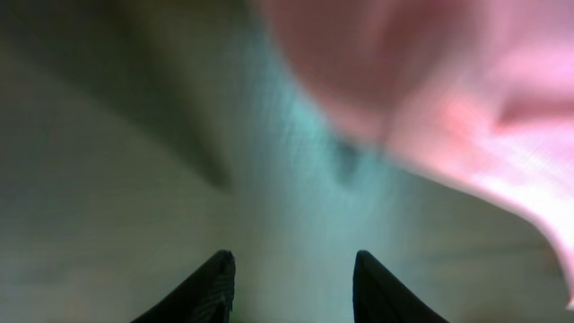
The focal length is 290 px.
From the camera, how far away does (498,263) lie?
14.6cm

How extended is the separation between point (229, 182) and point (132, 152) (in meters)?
0.030

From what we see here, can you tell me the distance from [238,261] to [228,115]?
9.6cm

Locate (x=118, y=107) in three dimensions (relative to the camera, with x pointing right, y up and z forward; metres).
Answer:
(-0.044, 0.014, 0.074)

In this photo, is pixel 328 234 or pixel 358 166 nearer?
pixel 358 166

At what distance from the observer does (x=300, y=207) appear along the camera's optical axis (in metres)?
0.108

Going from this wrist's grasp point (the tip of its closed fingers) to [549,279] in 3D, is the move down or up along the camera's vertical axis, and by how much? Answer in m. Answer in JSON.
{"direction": "down", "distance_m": 0.032}

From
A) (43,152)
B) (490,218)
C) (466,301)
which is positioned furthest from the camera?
(466,301)

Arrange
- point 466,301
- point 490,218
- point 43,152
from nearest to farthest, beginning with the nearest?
point 43,152 → point 490,218 → point 466,301

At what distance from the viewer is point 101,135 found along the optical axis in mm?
81

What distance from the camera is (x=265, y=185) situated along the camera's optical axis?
3.85 inches

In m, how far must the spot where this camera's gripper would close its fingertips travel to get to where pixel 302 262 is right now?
0.056

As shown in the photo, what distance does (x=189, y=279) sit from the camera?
72 mm

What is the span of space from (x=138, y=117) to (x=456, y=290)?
198 millimetres

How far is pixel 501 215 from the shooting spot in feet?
0.364

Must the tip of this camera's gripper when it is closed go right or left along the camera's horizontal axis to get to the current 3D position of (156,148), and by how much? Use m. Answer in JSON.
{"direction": "left", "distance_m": 0.038}

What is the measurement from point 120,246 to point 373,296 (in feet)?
0.392

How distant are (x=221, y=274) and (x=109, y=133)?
0.052 metres

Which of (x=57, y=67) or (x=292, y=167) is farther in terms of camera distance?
(x=292, y=167)

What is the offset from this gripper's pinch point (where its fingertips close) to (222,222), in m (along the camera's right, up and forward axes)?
(-0.026, 0.010, 0.022)

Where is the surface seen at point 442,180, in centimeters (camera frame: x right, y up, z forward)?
(5.0, -0.6, 9.5)

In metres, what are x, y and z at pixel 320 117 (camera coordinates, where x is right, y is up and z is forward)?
(0.008, 0.012, 0.076)

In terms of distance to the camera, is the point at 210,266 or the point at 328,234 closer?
the point at 210,266

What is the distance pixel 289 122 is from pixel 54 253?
14.6cm

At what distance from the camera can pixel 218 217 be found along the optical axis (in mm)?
115

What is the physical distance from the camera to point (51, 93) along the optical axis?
0.231 ft

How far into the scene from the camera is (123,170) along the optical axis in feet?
0.305
